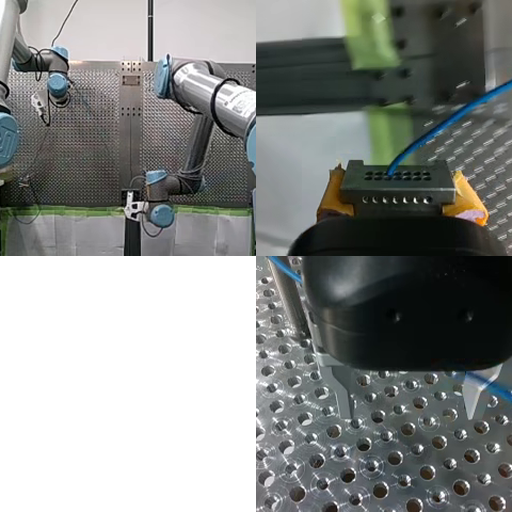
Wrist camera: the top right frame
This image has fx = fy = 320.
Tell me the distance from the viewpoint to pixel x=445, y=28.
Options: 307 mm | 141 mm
307 mm
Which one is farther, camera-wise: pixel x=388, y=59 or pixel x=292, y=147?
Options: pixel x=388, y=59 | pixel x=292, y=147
pixel x=292, y=147
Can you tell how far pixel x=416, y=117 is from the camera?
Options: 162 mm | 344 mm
344 mm
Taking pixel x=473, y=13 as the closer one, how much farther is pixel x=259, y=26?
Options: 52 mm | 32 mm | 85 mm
85 mm
